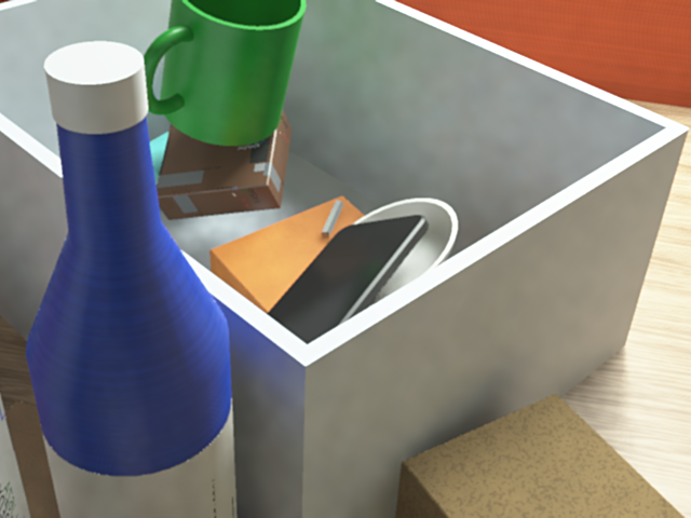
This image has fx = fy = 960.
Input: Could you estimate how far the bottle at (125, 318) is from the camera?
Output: 0.332 m
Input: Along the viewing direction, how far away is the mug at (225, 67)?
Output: 0.597 m
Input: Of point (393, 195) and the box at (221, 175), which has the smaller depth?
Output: The box at (221, 175)
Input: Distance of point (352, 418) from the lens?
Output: 0.431 m
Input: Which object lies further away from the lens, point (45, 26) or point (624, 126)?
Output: Point (45, 26)
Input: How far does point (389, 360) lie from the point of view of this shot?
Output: 0.431 m
